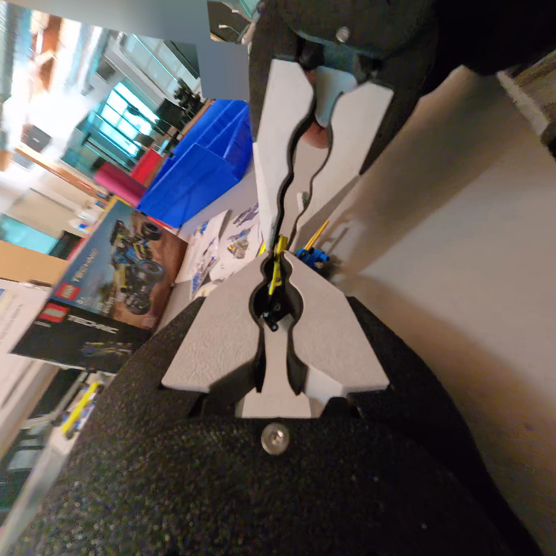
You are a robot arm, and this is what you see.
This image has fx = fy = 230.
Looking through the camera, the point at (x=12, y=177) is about 493.8 centimetres away.
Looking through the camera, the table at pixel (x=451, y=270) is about 13.7 centimetres away.
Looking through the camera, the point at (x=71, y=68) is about 491.0 centimetres away.
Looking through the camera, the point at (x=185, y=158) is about 42.6 centimetres away.
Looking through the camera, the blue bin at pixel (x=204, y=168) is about 44.3 centimetres away.
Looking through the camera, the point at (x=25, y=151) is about 484.6 centimetres away.
